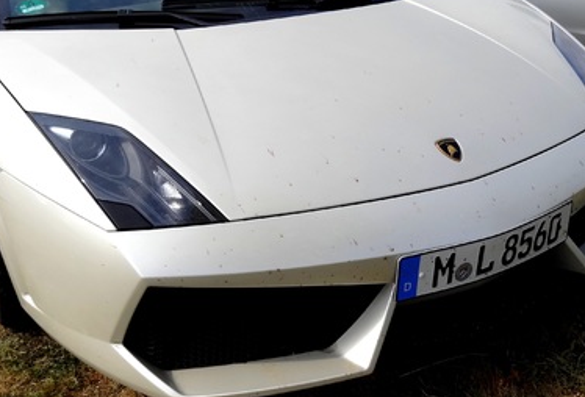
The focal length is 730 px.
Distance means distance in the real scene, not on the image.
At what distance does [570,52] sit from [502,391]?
0.98 meters

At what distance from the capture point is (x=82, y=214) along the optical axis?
55.1 inches

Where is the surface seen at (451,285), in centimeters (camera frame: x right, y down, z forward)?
(31, 17, 147)

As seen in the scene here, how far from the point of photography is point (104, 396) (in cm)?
177

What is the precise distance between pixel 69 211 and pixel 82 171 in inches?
3.5

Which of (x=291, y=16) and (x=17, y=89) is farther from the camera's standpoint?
(x=291, y=16)

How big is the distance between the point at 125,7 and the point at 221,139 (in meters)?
0.74

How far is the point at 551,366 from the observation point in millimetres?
1766

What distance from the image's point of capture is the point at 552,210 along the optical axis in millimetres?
1560

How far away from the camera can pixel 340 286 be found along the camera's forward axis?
141cm

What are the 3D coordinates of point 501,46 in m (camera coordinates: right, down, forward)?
(0.57, -0.42, 1.98)

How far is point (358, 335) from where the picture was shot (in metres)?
1.46

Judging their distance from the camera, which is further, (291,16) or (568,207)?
(291,16)

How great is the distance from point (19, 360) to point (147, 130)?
0.80 metres

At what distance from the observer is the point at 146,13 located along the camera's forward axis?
76.6 inches

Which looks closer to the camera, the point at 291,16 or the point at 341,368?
the point at 341,368

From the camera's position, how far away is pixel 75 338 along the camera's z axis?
151 centimetres

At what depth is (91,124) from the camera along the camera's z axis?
1.51 m

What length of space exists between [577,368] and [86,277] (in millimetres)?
1142

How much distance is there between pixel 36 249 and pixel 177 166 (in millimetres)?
342

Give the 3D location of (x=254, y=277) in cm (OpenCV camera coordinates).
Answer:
(-7, 14, 136)
